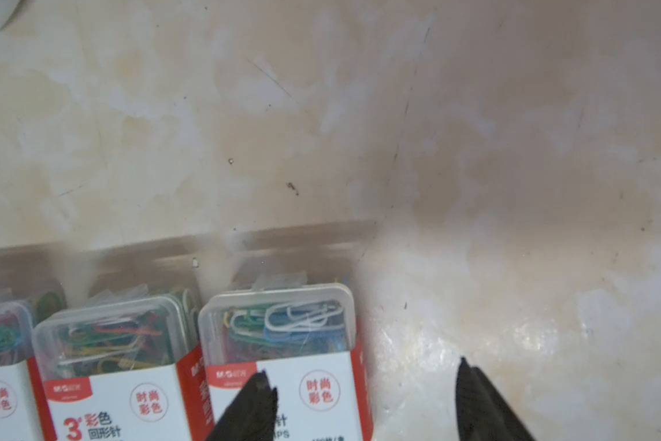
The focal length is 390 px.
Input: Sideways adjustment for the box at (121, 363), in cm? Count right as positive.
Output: -8.4
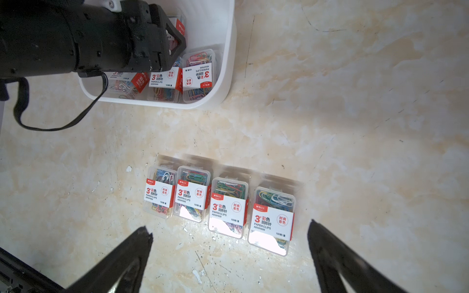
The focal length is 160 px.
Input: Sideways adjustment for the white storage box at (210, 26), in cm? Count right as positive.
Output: -3.4
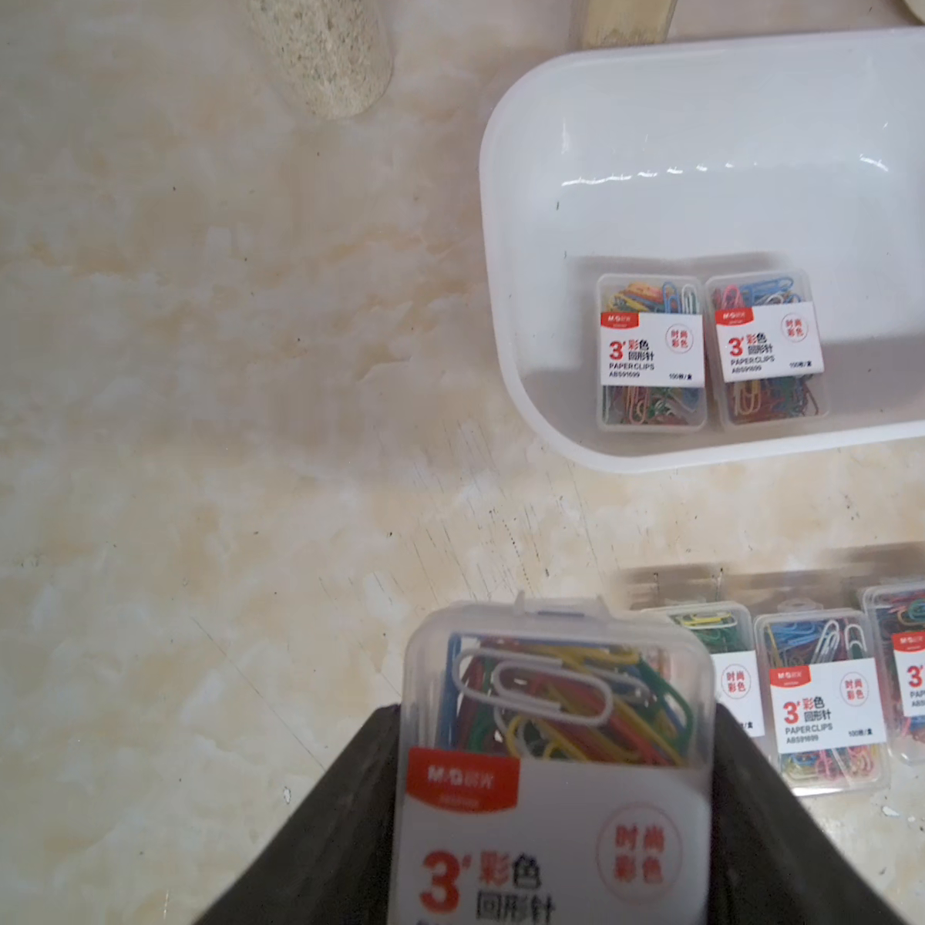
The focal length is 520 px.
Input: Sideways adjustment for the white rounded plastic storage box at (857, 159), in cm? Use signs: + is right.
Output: 16.8
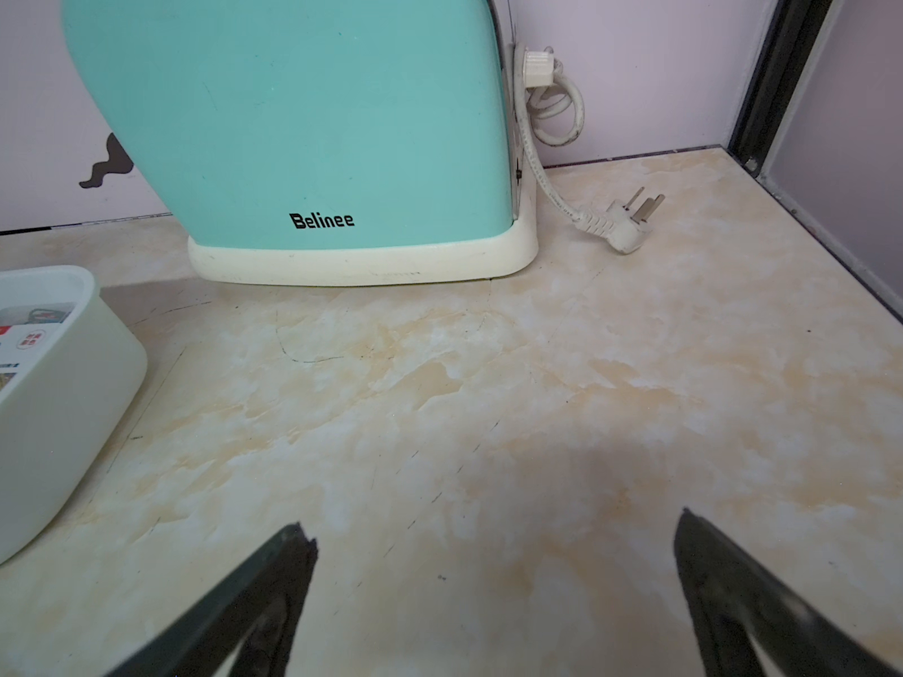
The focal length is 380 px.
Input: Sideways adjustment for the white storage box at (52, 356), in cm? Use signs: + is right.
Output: -22.9
